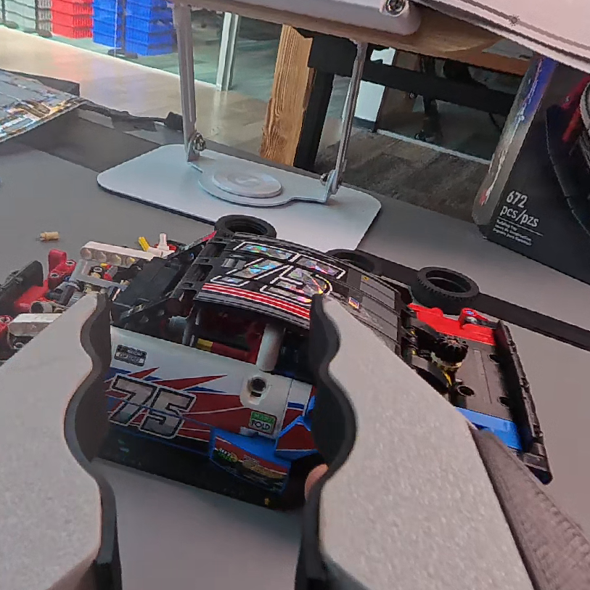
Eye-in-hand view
how much farther is the spot at (453, 156) compared to the spot at (406, 358)
[metres] Number only.
Answer: 3.57
How far back from the lens is the spot at (134, 67) (metres)? Number only.
Answer: 4.48
At what distance from the camera does the spot at (442, 222) appear (metres)? Number only.
Answer: 0.57
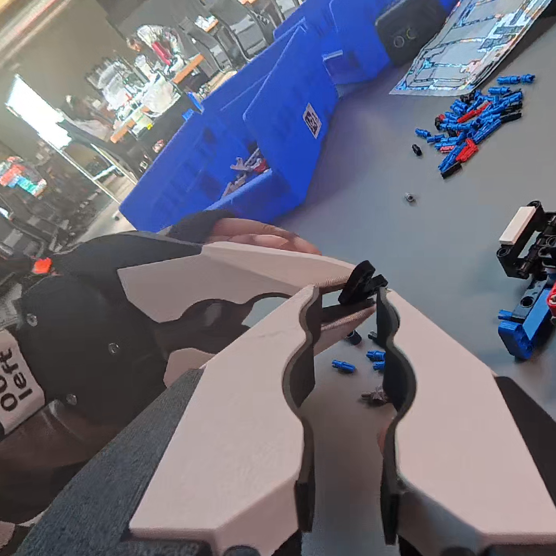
how much farther is the spot at (423, 32) compared to the spot at (549, 62)
[metres] Number only.
Answer: 0.19
How far back from the lens is the spot at (25, 85) (metres)? Number only.
Answer: 4.64
At what distance from the camera does the spot at (125, 131) appear (metres)? Number only.
Answer: 2.84
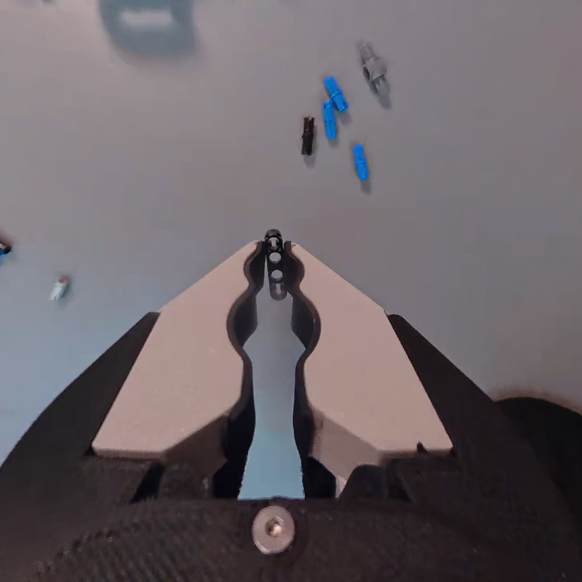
how much farther is the spot at (141, 343) compared to the spot at (176, 541)
[metres] Number only.
Answer: 0.04
How far back from the lens is the spot at (133, 275) (metres)? Number only.
Answer: 0.18
At what distance from the camera does the spot at (580, 226) appear (metres)? Number only.
Answer: 0.19
